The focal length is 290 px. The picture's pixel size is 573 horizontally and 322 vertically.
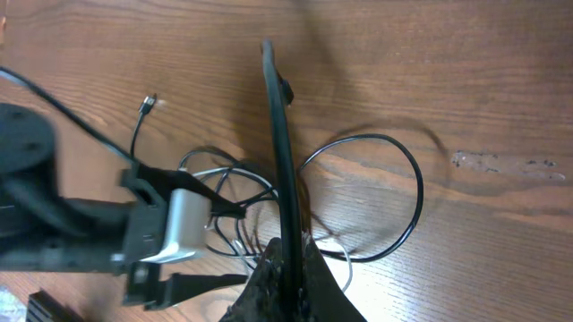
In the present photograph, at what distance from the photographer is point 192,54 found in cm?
43.4

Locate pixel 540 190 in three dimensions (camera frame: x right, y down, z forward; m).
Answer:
(0.216, 0.026, 0.242)

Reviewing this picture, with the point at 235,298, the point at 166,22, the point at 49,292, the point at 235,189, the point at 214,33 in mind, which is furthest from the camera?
the point at 49,292

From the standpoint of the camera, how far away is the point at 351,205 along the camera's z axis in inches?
12.44

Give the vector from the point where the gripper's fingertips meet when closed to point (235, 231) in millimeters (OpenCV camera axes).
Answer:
(-64, 61, 293)

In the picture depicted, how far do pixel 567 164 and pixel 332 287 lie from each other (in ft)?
0.92

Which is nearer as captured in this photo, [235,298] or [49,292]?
[235,298]

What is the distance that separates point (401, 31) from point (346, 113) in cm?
9.8

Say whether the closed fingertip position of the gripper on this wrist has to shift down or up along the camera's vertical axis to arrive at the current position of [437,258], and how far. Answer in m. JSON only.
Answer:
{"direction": "down", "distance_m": 0.060}

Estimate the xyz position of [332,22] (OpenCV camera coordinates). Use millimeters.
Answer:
(56, -157, 332)

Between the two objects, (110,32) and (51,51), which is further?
(51,51)

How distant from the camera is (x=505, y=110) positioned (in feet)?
0.83

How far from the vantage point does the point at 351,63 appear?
1.051ft

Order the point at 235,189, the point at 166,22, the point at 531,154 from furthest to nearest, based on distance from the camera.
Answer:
the point at 166,22 → the point at 235,189 → the point at 531,154

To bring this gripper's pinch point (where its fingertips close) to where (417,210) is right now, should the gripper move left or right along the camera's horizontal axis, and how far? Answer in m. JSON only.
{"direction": "right", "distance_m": 0.131}

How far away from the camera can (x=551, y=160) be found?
9.42 inches

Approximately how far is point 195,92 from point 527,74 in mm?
386

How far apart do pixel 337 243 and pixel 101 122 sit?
48.1cm

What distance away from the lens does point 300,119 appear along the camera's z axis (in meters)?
0.35

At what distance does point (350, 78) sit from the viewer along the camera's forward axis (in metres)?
0.32

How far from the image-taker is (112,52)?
0.53 metres

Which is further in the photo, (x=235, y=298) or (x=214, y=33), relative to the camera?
(x=214, y=33)

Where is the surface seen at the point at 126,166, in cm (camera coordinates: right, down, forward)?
(-27.0, 1.2, 49.7)

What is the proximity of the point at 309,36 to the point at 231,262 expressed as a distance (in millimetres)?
306

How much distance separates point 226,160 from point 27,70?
643 millimetres

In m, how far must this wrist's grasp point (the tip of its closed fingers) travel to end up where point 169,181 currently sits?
0.14

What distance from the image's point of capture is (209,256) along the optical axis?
0.41 meters
